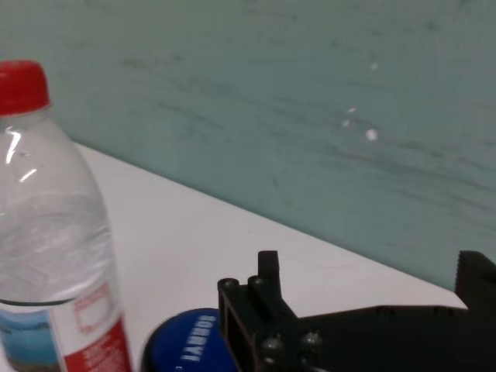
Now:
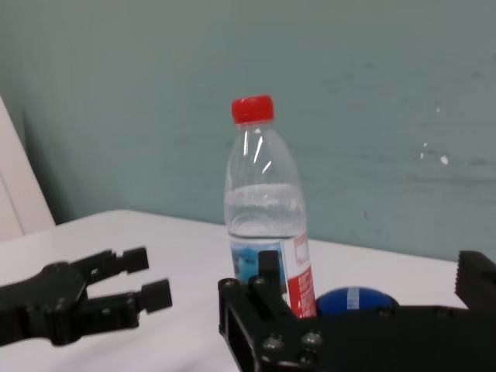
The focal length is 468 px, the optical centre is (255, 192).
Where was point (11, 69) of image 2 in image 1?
out of view
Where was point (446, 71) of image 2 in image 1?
[388, 13]
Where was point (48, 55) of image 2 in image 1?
out of view
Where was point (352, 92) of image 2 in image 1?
[269, 22]
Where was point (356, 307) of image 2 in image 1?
[198, 359]
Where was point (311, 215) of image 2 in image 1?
[217, 171]
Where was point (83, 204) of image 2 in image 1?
out of view
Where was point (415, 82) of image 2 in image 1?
[347, 22]
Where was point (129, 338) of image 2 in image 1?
out of view
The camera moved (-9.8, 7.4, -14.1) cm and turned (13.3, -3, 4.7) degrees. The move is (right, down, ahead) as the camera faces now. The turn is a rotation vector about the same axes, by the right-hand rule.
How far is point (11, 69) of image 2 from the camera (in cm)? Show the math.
Same point in image 1: out of view, so can't triangulate
Estimated depth ≈ 123.2 cm
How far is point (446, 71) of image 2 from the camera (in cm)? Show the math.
Same point in image 1: (388, 13)
Lens distortion: small
Without the rotation = (388, 13) rotated by (-13.3, 3, -4.7) degrees = (396, 117)
Parallax in x = 396 − 446 = -50 px
Pixels from centre = 396 − 255 = 141 px
Depth = (focal length × move right − pixels from centre × move ahead) / parallax = (468 × (-9.8) − 141 × (-14.1)) / (-50) = (-4586.4 − (-1988.1)) / (-50) = -2598.3 / (-50) = 52.0 cm
